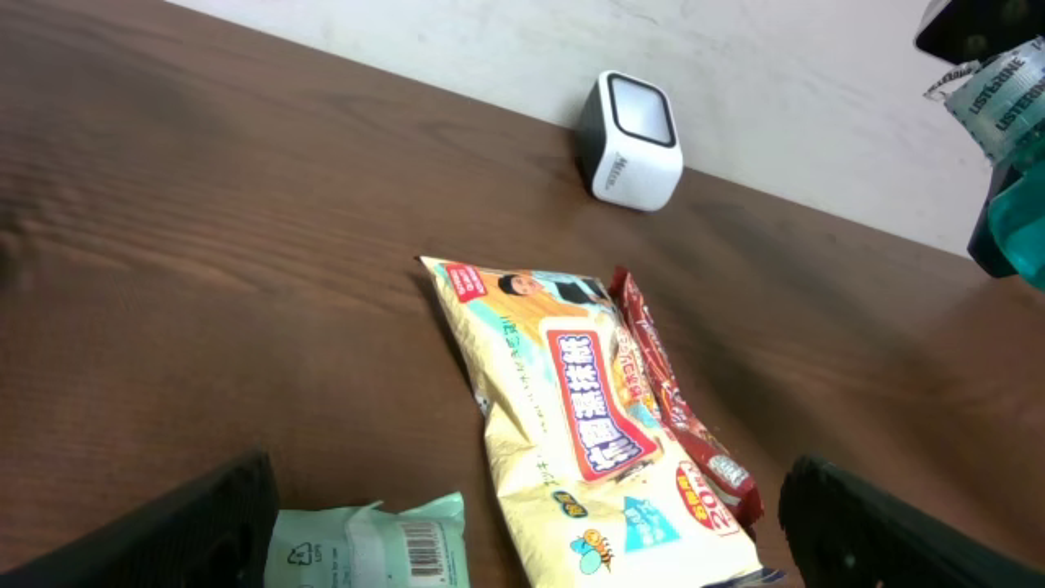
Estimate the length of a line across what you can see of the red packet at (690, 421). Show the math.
True size: about 16.0 cm
Endpoints: (611, 288), (751, 523)
Size in the image = sqrt((751 - 611)^2 + (523 - 288)^2) = 274 px
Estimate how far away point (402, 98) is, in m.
0.507
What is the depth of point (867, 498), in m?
0.073
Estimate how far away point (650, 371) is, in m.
0.316
